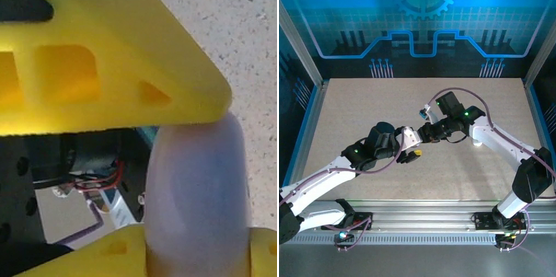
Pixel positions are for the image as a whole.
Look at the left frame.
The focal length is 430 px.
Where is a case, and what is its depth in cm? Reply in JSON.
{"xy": [193, 241], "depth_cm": 7.6}
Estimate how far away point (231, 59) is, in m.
0.373
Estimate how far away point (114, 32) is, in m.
0.074
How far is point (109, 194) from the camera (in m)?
0.528
